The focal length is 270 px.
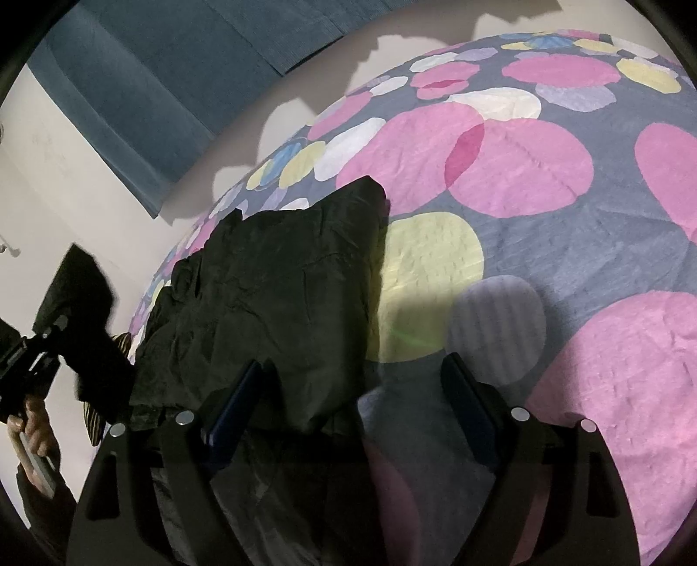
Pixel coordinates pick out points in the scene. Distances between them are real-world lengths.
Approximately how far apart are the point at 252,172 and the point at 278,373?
58.6 centimetres

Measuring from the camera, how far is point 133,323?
72.2 centimetres

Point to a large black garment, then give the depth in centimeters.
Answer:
(270, 305), 14.8 centimeters

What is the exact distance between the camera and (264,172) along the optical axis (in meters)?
0.480

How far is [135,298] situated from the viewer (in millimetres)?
1058

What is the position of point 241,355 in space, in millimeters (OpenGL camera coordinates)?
(-65, -36, -143)

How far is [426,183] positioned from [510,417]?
0.548ft

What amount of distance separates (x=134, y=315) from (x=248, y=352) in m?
1.059

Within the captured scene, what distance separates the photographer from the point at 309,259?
6.08 inches

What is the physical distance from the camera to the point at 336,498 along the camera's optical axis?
89mm

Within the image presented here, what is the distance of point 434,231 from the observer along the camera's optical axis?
0.153 metres

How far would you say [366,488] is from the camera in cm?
9.4

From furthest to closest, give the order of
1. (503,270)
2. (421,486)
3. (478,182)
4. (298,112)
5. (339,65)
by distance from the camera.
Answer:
(298,112)
(339,65)
(478,182)
(503,270)
(421,486)

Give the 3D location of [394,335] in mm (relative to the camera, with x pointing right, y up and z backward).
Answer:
(21, -21, -133)

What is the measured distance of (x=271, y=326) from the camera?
13.9 centimetres

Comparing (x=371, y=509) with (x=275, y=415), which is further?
(x=275, y=415)

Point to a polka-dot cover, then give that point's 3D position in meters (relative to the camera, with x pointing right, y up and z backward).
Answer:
(523, 174), at (0.105, 0.073, -0.128)

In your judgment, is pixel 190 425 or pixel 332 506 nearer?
pixel 190 425

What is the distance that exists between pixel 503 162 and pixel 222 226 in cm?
34.7
